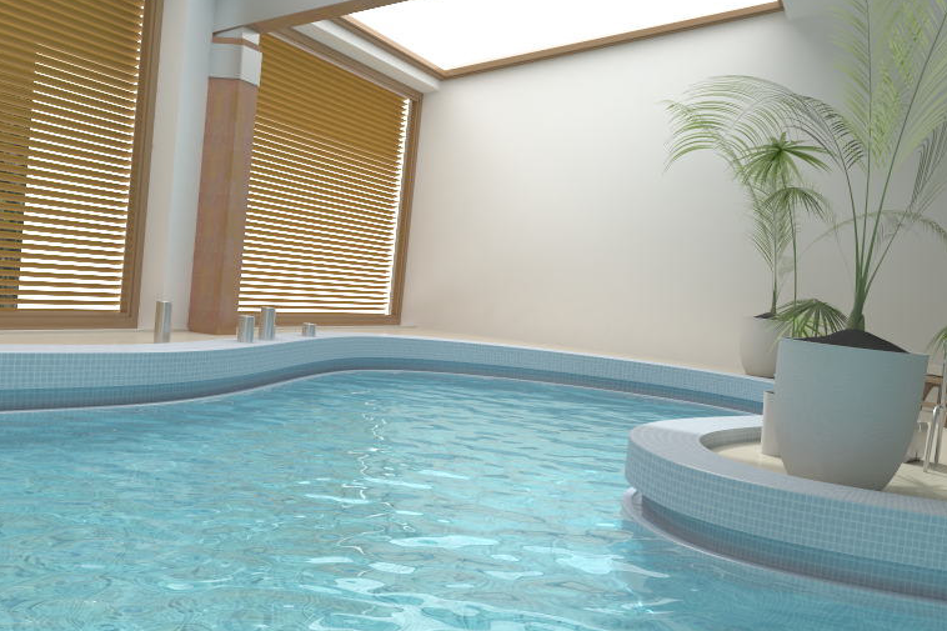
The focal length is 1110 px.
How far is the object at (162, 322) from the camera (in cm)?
814.3
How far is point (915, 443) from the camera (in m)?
6.239
